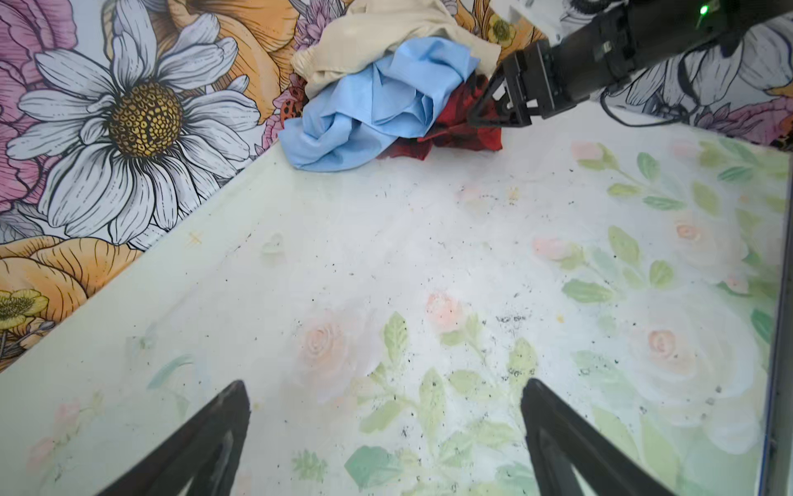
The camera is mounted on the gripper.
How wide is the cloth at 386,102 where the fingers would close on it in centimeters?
11.5
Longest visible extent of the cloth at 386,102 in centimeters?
31.0
